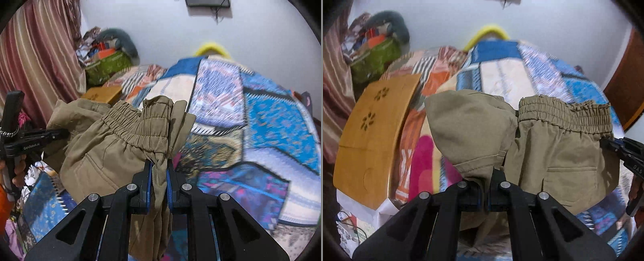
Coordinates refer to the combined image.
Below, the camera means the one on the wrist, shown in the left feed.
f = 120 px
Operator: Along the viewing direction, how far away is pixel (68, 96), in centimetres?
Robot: 121.2 cm
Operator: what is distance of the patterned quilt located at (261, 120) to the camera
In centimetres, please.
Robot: 21.9 cm
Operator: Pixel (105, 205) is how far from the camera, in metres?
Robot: 0.064 m
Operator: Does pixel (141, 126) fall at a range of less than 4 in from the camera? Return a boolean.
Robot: False
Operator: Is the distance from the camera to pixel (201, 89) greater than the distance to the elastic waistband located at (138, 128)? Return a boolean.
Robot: True
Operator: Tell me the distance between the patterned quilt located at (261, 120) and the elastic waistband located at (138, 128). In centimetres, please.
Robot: 28.3 cm
